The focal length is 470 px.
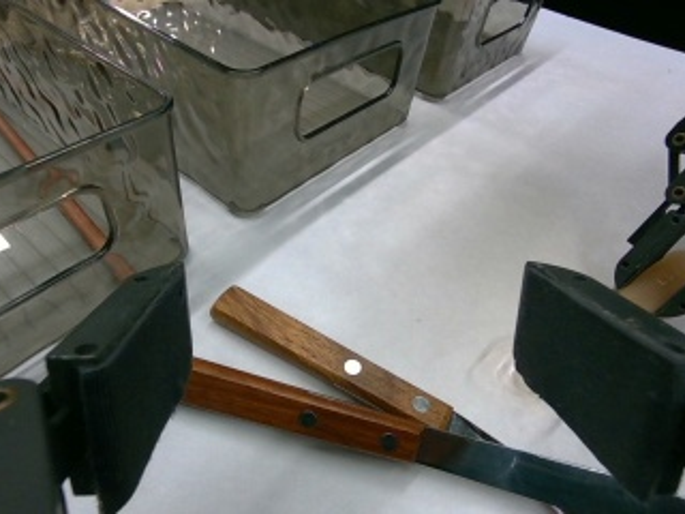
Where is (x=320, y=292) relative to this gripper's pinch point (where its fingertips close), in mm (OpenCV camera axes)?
(-13, 8, 91)

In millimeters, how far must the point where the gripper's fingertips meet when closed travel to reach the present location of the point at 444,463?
78

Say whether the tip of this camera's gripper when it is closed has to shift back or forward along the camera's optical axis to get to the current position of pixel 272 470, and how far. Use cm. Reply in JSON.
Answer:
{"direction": "forward", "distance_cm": 3.8}

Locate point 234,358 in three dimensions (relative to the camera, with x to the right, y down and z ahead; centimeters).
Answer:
(-4.2, 3.9, 17.8)

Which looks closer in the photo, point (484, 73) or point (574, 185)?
point (574, 185)

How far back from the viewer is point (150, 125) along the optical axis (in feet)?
0.494

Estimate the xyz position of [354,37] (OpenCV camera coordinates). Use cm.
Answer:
(0.5, -10.1, 21.5)

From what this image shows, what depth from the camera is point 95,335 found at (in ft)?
0.219

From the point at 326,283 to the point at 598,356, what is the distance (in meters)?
0.140

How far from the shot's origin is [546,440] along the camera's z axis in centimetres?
17.2

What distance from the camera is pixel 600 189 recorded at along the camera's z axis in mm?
289

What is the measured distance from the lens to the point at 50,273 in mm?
188

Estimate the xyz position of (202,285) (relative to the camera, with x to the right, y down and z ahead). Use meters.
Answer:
(-0.061, 0.013, 0.199)

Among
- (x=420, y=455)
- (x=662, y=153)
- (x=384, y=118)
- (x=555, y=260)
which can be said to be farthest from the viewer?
(x=662, y=153)

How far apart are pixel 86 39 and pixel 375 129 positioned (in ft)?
0.547

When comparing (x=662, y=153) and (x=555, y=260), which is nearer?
(x=555, y=260)

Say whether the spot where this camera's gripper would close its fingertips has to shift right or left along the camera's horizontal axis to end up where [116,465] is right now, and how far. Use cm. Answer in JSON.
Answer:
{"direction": "left", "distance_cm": 3.6}

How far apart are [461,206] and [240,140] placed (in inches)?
5.00

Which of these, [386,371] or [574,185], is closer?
[386,371]

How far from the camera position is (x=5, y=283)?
181 mm

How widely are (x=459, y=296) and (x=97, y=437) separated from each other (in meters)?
0.175

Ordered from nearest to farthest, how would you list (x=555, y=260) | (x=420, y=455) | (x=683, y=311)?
(x=420, y=455) < (x=683, y=311) < (x=555, y=260)

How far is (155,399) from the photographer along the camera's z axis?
0.252 ft

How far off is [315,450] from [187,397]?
4.8cm

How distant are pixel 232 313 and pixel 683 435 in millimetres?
144

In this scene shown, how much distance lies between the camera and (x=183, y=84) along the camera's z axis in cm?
20.0

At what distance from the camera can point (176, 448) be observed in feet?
0.497
